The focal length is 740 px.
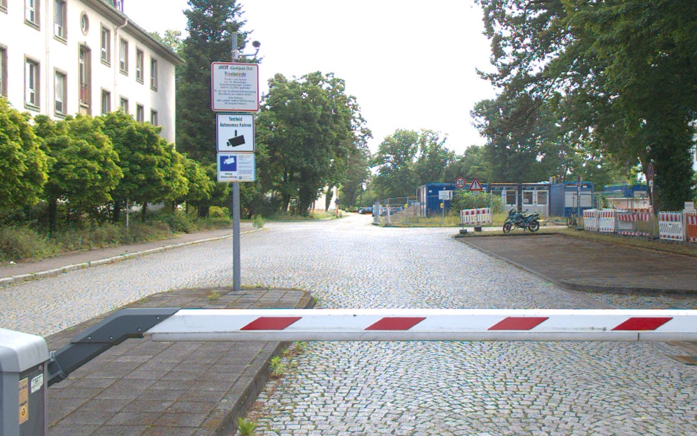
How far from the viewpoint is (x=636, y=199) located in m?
49.3

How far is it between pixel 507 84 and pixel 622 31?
25.0 meters

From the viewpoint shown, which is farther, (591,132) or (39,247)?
(591,132)

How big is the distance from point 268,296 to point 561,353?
478 centimetres

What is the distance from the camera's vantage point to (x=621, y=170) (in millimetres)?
38207

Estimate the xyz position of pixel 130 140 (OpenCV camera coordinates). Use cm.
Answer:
(-876, -296, 3013)

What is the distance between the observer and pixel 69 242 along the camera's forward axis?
25.7 m

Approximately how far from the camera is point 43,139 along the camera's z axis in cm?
2464

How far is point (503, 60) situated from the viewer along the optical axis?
40.1 metres

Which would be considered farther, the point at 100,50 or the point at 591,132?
the point at 100,50

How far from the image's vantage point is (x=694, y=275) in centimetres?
1561

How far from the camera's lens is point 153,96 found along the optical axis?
51.0 meters

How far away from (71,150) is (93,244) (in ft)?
11.6

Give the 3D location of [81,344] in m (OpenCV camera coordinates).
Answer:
(-1.07, 0.48, 3.02)

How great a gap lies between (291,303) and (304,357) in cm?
281

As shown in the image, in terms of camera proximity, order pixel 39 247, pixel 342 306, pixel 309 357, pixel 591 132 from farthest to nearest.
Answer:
pixel 591 132
pixel 39 247
pixel 342 306
pixel 309 357

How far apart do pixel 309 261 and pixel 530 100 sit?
2612cm

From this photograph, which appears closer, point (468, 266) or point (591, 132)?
point (468, 266)

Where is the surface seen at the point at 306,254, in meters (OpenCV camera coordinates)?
(-1.31, 1.09, 23.32)

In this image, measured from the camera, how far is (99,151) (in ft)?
84.5

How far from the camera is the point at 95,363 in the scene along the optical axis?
114 inches

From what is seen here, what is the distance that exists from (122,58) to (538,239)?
90.1ft

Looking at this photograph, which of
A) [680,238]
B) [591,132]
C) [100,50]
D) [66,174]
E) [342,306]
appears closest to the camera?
[342,306]
